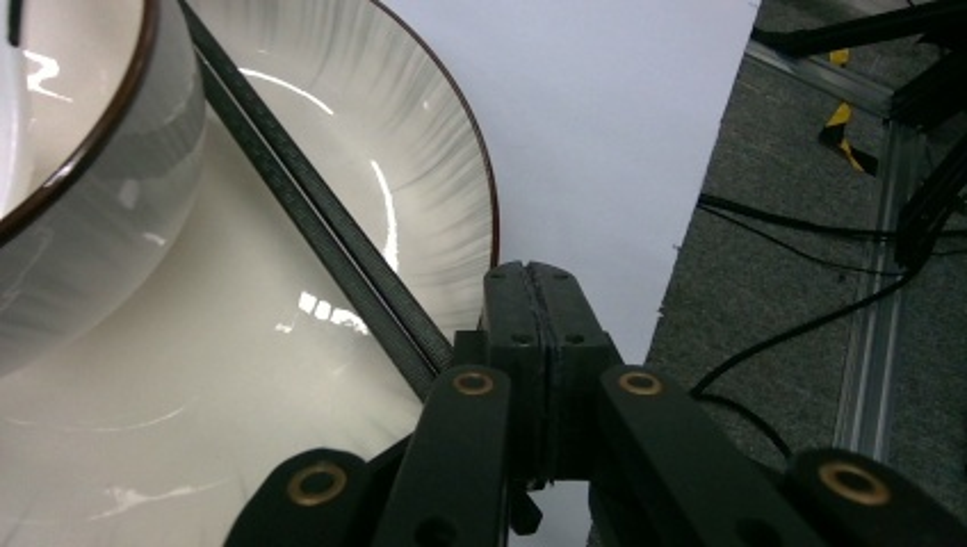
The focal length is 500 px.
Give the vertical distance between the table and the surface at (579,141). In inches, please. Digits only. 0.0
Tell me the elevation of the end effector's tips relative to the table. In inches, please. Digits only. 1.2
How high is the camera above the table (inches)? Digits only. 5.4
